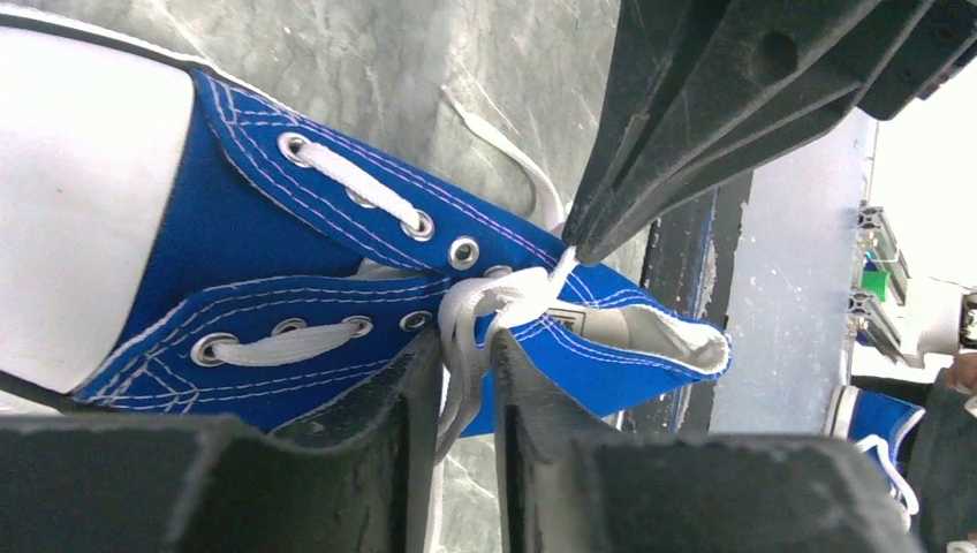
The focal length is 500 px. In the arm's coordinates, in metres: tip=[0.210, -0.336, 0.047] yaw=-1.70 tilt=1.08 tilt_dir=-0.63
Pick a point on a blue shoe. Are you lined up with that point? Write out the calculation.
Blue shoe: at (235, 254)
Spot straight below the gripper: (391, 326)
Error right in the picture ~ -0.064 m
Error up in the picture ~ 0.022 m
Picture right, in the arm's axes = (cos(yaw), sin(yaw)) = (cos(-1.70), sin(-1.70)) = (-0.129, -0.992)
Picture up, in the arm's axes = (-sin(yaw), cos(yaw)) = (0.992, -0.129)
Move = error right * picture right + error up * picture up = -0.064 * (-0.129, -0.992) + 0.022 * (0.992, -0.129) = (0.030, 0.061) m
New position = tip + move = (0.210, -0.336) + (0.030, 0.061) = (0.240, -0.275) m
Distance to move = sqrt(0.030**2 + 0.061**2) = 0.068 m
Lined up (within 0.02 m)? 0.068 >= 0.02, so no
